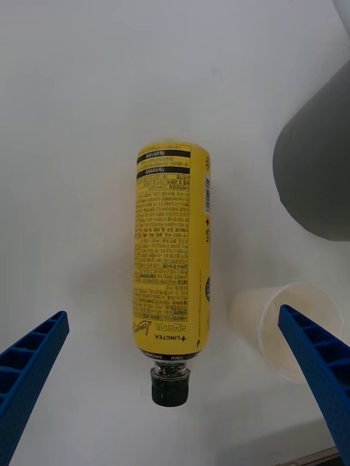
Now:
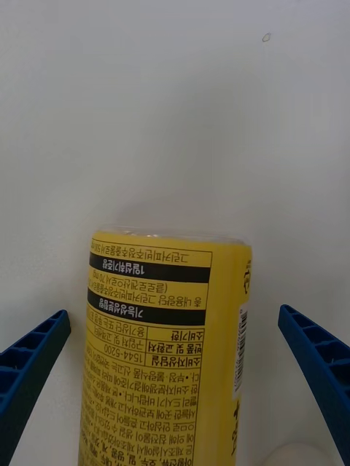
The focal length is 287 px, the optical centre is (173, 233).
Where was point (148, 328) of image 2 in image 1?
[167, 174]
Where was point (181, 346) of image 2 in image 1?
[180, 181]
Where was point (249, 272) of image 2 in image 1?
[208, 162]
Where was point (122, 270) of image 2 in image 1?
[155, 155]
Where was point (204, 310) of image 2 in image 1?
[189, 168]
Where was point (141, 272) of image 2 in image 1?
[163, 154]
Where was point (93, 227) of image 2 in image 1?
[132, 165]
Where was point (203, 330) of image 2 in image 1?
[189, 176]
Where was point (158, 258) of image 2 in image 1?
[169, 147]
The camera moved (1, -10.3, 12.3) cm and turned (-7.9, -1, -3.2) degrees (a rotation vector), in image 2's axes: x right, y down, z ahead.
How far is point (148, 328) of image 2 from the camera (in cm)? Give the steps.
Same point in image 1: (167, 174)
Lens distortion: small
With the camera's turn undone = (167, 174) rotated by (7.9, 1, 3.2) degrees = (176, 131)
Parallax in y = 131 - 328 = -197 px
Pixels from centre = 131 - 233 = -102 px
Depth = (focal length * move down - pixels from centre * move ahead) / parallax = (287 * (-10.3) - (-102) * 12.3) / (-197) = (-2956.1 - (-1254.6)) / (-197) = -1701.5 / (-197) = 8.6 cm
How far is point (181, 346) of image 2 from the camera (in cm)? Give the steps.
Same point in image 1: (180, 181)
Lens distortion: small
With the camera's turn undone = (180, 181) rotated by (7.9, 1, 3.2) degrees = (189, 139)
Parallax in y = 139 - 346 = -207 px
Pixels from centre = 139 - 233 = -94 px
Depth = (focal length * move down - pixels from centre * move ahead) / parallax = (287 * (-10.3) - (-94) * 12.3) / (-207) = (-2956.1 - (-1156.2)) / (-207) = -1799.9 / (-207) = 8.7 cm
